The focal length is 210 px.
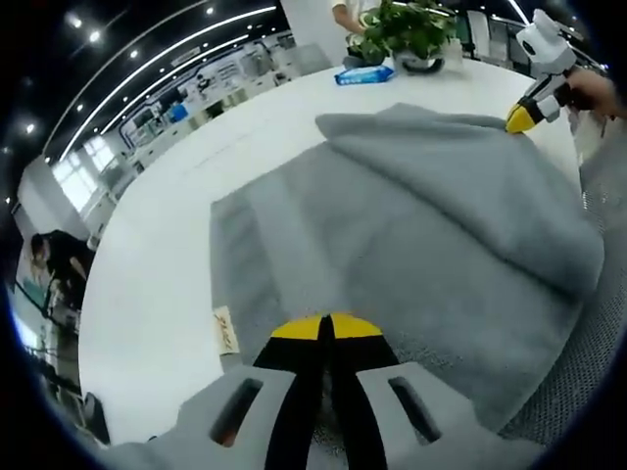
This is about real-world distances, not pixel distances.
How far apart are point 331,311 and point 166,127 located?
5.837 m

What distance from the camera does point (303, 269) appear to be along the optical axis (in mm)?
154

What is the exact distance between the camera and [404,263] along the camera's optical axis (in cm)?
13.4

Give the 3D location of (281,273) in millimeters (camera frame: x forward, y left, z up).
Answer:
(156, 31, -35)

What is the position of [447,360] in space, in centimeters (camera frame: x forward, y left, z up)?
(8.4, -7.1, -7.5)

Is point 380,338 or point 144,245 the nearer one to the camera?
point 380,338

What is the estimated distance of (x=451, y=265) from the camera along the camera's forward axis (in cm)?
12.1

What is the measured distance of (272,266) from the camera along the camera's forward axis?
163mm

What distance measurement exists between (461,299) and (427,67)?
72.4cm

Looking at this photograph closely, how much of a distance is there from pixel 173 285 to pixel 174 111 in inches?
129.29

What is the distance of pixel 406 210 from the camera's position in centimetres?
16.3

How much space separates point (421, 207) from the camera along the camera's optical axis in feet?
0.525

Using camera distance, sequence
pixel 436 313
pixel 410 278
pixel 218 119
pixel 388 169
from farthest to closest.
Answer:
pixel 218 119
pixel 388 169
pixel 410 278
pixel 436 313

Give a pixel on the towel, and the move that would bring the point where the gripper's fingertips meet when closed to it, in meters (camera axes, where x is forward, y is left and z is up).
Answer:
(412, 225), offset (0.027, -0.073, 0.053)

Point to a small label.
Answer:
[223,330]

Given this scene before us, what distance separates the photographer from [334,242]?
0.162m

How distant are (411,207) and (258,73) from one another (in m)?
3.614

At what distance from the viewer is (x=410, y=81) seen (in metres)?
0.440

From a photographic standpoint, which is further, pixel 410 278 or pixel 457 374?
pixel 410 278
